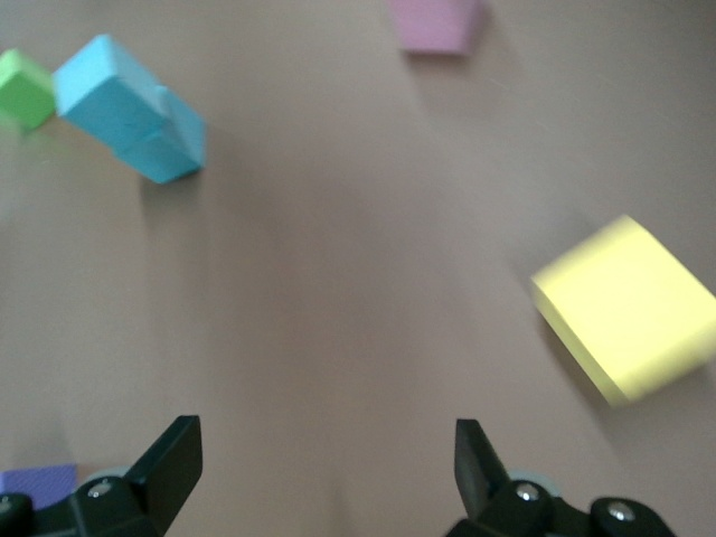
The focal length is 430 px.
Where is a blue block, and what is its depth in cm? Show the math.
Pixel: (105, 90)
Opposite edges: (81, 128), (139, 64)
Span in pixels = sqrt((139 - 81)**2 + (128 - 64)**2) = 86 px
Real span ~ 7.6 cm
Distance = focal length * real span / span in pixels = 430 * 7.6 / 86 = 38.0 cm
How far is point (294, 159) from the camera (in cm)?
40.0
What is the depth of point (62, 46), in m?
0.648
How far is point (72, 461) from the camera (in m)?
0.385
